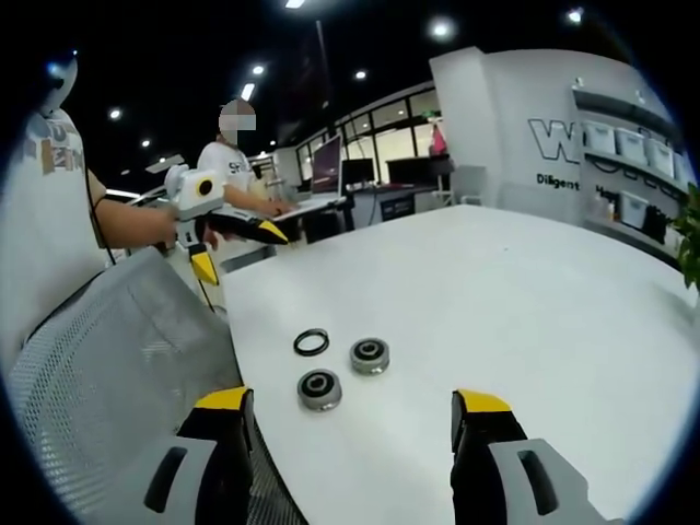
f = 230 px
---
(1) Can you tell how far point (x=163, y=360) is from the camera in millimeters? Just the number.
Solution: 224
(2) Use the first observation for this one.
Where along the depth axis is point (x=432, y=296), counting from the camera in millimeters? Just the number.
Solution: 337
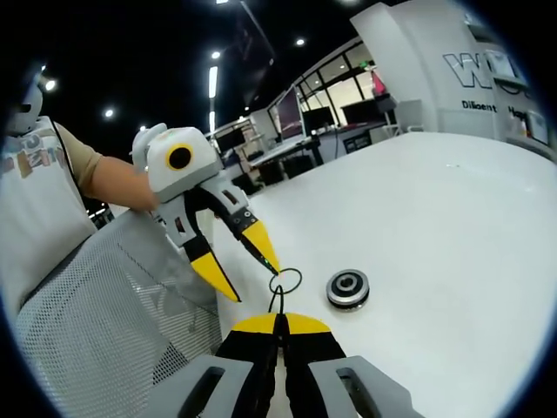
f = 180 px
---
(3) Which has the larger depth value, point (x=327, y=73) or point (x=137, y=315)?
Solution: point (x=327, y=73)
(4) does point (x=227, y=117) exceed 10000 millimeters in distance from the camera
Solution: Nope
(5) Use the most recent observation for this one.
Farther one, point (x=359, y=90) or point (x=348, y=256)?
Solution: point (x=359, y=90)
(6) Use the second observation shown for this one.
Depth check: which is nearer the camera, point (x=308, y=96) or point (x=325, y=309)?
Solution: point (x=325, y=309)
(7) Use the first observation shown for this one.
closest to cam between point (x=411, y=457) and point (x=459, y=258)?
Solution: point (x=411, y=457)
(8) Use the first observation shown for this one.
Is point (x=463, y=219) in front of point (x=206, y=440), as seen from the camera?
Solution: Nope
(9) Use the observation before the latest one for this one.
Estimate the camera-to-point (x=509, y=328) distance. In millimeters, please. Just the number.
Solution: 241
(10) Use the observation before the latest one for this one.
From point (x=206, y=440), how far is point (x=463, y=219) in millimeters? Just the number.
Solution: 850
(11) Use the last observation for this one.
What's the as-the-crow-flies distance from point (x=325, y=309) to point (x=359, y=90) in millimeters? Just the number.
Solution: 3577
